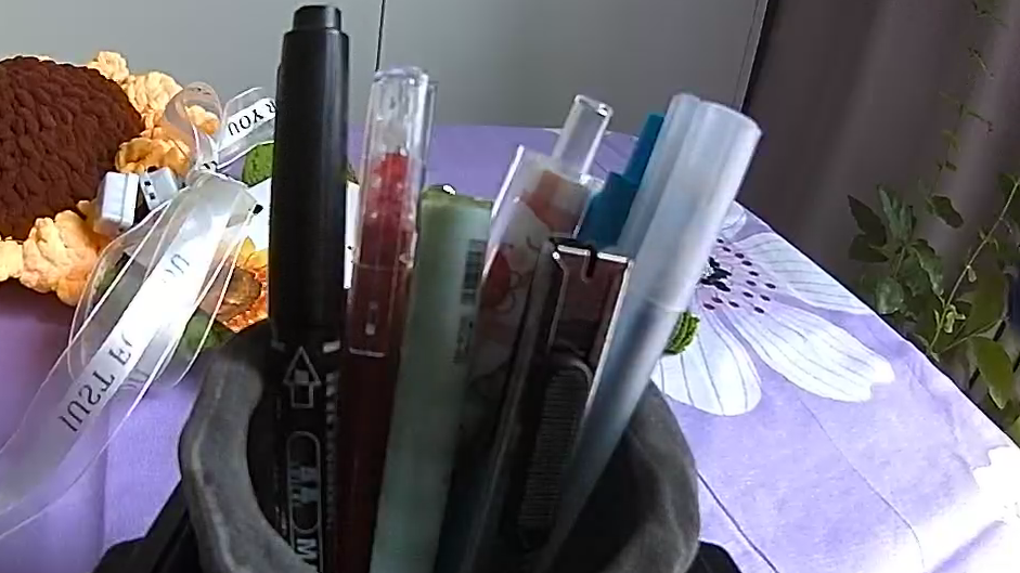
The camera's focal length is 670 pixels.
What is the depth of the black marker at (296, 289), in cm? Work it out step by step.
Real span ≈ 1.0 cm
Opposite edges: (269, 289), (343, 290)
Span in pixels = √((343 − 269)² + (290 − 289)²) = 74 px
Depth = focal length × real span ÷ span in pixels = 670 × 1.0 ÷ 74 = 9.1 cm
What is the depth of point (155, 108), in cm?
32.0
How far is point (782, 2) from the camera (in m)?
0.776
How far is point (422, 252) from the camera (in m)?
0.085
